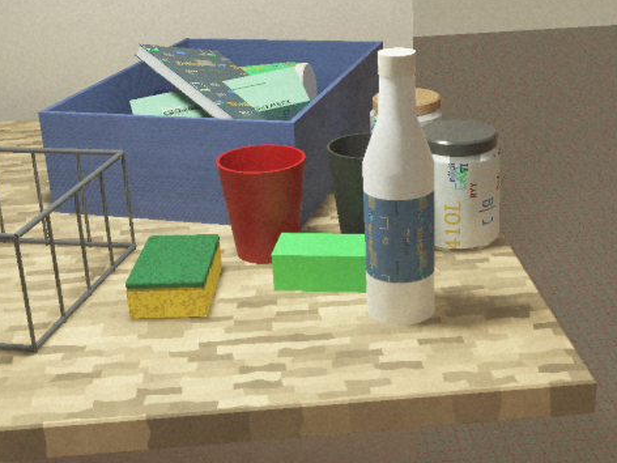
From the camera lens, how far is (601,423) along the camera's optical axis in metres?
1.970

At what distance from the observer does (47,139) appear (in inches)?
42.88

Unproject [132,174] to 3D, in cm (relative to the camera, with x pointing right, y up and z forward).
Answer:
(-19.5, 6.3, 107.4)

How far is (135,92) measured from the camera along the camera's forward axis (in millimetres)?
1279

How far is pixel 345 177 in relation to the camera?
3.039 feet

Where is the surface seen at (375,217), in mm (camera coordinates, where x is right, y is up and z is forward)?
(56, 11, 804)

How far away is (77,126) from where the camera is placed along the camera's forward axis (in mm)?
1071

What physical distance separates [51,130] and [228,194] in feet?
0.864

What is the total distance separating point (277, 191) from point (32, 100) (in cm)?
78.6

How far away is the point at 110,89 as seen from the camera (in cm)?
121.6

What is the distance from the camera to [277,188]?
0.925 metres

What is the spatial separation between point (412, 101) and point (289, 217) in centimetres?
22.0

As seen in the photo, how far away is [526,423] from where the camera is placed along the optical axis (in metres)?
1.984

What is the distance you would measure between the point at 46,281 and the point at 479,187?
432mm

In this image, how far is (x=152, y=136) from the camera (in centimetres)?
104.7

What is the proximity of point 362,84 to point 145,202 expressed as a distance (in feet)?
1.122

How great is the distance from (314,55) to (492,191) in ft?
1.654

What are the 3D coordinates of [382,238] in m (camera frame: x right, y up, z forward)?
(0.062, -0.006, 0.807)
